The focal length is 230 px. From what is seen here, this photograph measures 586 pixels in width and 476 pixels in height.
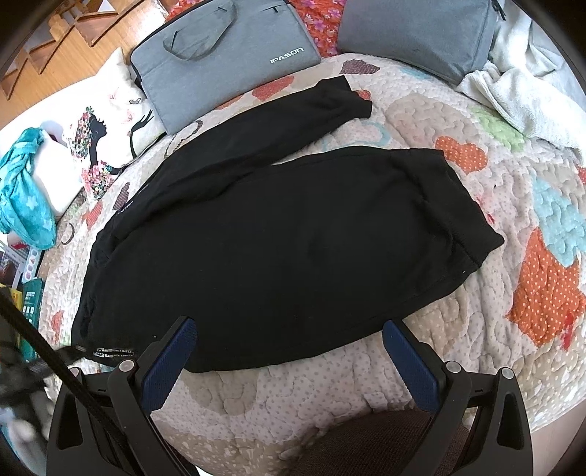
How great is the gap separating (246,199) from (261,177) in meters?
0.028

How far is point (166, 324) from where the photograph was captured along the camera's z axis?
0.586 ft

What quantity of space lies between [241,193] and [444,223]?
179mm

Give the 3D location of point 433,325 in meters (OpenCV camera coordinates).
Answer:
(0.092, 0.047, 0.117)

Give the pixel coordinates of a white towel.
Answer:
(519,98)

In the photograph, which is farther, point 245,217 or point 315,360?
point 245,217

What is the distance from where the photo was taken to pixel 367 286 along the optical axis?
131 mm

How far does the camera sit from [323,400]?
0.119 meters

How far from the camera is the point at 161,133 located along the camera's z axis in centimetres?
43.7

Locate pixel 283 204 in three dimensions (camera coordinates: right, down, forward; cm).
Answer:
(-0.5, -3.9, 18.6)

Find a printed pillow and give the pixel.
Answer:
(106,121)

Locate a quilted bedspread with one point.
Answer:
(477, 330)

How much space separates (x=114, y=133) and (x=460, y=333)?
28.21 inches

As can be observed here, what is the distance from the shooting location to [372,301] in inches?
4.97

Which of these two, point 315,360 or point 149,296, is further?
point 149,296

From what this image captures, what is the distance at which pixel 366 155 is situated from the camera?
6.87 inches

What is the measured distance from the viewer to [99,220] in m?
0.428

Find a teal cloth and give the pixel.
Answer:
[22, 194]

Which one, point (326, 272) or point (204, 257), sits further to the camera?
point (204, 257)

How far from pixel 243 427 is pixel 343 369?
89 mm

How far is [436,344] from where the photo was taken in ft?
0.370
